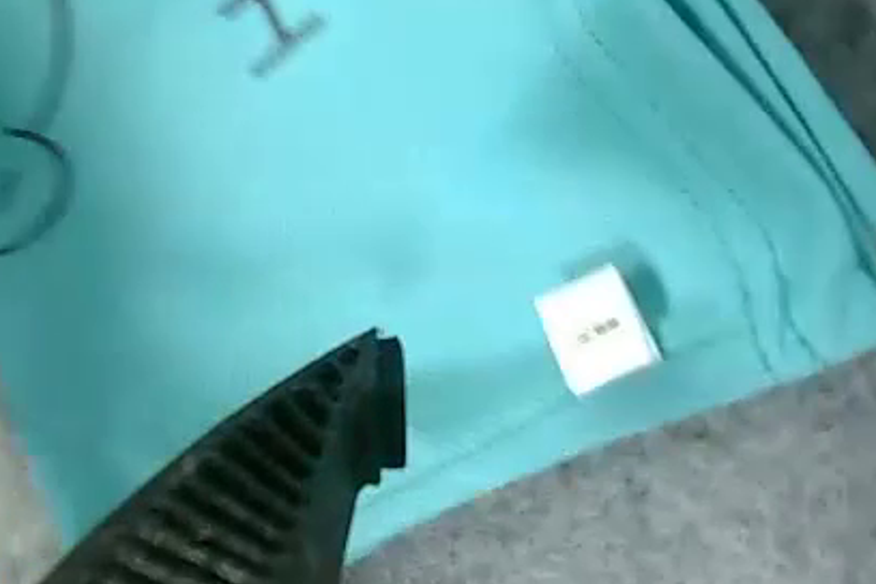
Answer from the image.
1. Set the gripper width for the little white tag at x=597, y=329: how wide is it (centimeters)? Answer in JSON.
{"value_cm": 1.7}
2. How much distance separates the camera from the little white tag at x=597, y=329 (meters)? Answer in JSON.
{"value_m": 0.164}
